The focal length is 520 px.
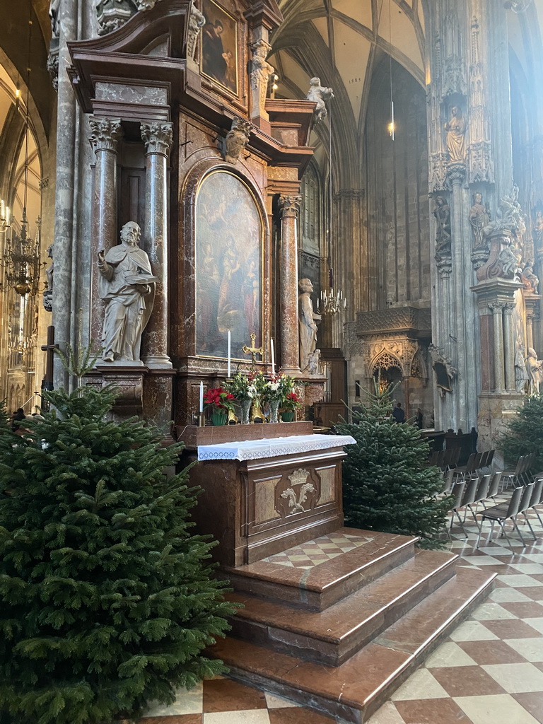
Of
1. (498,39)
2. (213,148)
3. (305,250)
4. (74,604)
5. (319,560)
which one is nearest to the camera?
(74,604)

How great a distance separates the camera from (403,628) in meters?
3.81

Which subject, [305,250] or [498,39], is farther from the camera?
[305,250]

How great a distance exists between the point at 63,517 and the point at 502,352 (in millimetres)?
12651

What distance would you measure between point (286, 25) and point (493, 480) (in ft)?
61.5

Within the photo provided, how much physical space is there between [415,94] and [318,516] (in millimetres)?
23158

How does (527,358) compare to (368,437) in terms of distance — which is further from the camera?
(527,358)

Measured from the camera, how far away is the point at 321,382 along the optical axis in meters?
7.45

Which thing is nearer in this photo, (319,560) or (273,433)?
(319,560)

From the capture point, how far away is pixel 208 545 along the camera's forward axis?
3.29 m

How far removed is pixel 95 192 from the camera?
17.4 feet

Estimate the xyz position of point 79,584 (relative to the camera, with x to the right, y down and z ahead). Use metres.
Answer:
(-0.98, 1.13, 2.67)

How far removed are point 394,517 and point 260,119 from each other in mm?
5308

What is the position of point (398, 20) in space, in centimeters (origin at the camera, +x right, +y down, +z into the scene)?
(468, -1259, 1933)

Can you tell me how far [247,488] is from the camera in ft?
14.4

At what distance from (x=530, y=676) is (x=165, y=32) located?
6409 mm

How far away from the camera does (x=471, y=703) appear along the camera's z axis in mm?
2998

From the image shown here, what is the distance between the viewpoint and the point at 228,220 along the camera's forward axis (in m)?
6.45

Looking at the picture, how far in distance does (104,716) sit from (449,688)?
201 centimetres

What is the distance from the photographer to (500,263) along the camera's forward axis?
1324 centimetres

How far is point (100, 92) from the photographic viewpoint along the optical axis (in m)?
5.39

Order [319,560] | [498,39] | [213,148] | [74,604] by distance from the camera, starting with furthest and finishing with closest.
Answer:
[498,39], [213,148], [319,560], [74,604]

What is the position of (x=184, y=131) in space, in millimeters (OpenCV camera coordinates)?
(-986, -2621, 5965)
